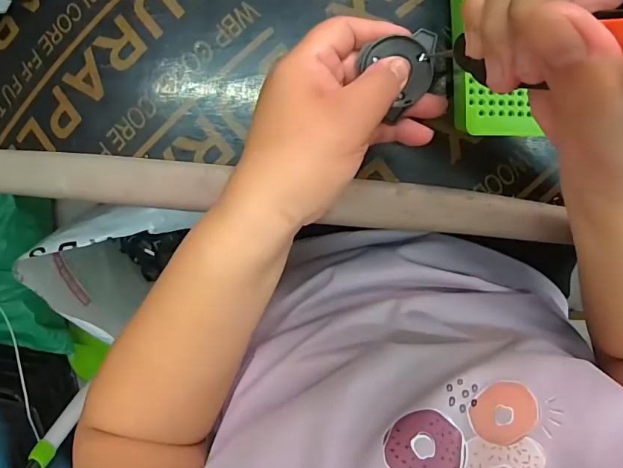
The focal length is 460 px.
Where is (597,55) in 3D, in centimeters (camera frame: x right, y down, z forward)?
(6.6, -4.1, 8.5)

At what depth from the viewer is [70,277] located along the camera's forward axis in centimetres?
59.5

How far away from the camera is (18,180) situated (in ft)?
0.956

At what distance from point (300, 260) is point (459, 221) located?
151mm

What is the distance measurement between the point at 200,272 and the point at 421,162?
0.521 ft

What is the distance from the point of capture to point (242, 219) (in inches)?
9.00

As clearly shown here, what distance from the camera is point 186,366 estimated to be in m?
0.254

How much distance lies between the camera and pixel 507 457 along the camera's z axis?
0.631 feet

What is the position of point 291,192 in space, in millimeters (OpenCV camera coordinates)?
(-10, -20, 222)

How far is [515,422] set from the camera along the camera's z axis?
0.202m

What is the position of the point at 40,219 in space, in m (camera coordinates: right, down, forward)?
(-0.655, -0.027, 0.963)

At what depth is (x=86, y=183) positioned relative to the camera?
0.296 meters

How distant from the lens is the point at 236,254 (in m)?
0.232

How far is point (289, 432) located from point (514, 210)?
20.5 cm

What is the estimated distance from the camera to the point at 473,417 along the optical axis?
0.707 ft

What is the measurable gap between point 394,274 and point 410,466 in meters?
0.159
